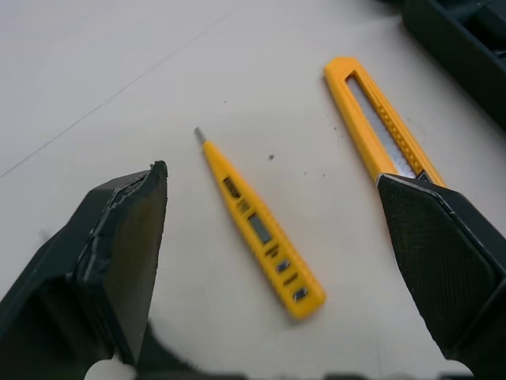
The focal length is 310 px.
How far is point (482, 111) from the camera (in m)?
0.192
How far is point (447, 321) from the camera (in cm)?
6.6
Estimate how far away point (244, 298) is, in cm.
14.5
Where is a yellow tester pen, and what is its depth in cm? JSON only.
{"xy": [301, 293], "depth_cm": 13.9}
